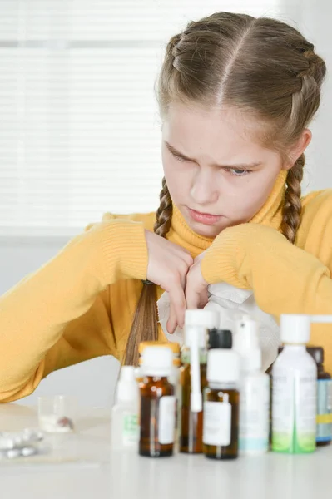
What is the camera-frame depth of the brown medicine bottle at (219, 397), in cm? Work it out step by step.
Edges: (221, 349), (220, 459)
True size across the line of sight: about 8.6 cm
Size in the image = sqrt((221 - 220)^2 + (459 - 349)^2) = 110 px
Focal length: about 1180 px
Depth = focal length * true size / size in the image = 1180 * 8.6 / 110 = 92.3 cm
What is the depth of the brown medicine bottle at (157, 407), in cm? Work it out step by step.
Edges: (157, 345), (157, 457)
True size across the line of sight: about 8.8 cm
Size in the image = 457 - 345 = 112 px
Depth = focal length * true size / size in the image = 1180 * 8.8 / 112 = 92.7 cm
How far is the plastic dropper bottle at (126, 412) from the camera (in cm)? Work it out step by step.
Edges: (124, 365), (124, 449)
True size across the line of sight: about 6.8 cm
Size in the image = 449 - 365 = 84 px
Depth = focal length * true size / size in the image = 1180 * 6.8 / 84 = 95.5 cm
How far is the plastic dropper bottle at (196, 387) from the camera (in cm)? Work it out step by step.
Edges: (202, 309), (188, 453)
True size across the line of sight: about 11.7 cm
Size in the image = sqrt((202 - 188)^2 + (453 - 309)^2) = 145 px
Depth = focal length * true size / size in the image = 1180 * 11.7 / 145 = 95.2 cm
